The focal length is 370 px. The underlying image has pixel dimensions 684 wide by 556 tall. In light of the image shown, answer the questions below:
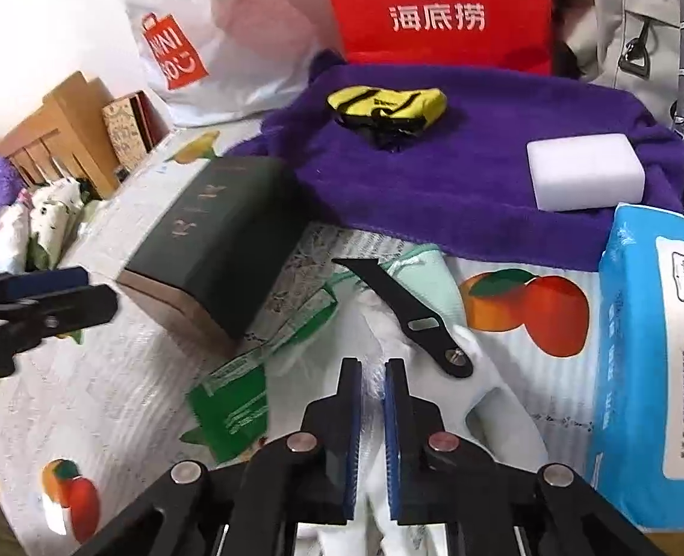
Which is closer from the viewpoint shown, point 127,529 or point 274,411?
point 127,529

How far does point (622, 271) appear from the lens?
137mm

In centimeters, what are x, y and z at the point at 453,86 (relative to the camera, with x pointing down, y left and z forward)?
(-19.5, -11.0, 32.7)

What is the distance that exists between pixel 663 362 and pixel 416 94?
1.007 ft

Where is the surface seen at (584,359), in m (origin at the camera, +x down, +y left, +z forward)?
(0.046, -0.132, 0.168)

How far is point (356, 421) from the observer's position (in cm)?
8.9

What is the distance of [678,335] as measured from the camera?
0.10 meters

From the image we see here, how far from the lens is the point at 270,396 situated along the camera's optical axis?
196mm

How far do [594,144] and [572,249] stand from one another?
8.8 centimetres

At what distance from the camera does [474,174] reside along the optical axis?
26.4cm

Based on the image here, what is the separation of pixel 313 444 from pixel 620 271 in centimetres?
16.0

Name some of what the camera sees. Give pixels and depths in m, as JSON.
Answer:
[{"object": "green packet", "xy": [233, 402], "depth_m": 0.201}, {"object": "fruit-print bedspread", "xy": [545, 383], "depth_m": 0.169}, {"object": "white Miniso bag", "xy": [196, 17], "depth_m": 0.287}, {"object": "blue tissue pack", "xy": [678, 372], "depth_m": 0.097}, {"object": "beige backpack", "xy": [618, 22], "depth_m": 0.216}, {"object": "white glove", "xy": [491, 408], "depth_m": 0.139}]

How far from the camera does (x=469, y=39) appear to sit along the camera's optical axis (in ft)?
0.97

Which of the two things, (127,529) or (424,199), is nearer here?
(127,529)

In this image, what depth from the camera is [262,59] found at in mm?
350

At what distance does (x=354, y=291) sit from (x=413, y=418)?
0.13 m

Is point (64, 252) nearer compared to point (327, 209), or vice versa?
point (327, 209)

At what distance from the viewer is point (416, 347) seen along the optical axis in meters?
0.16
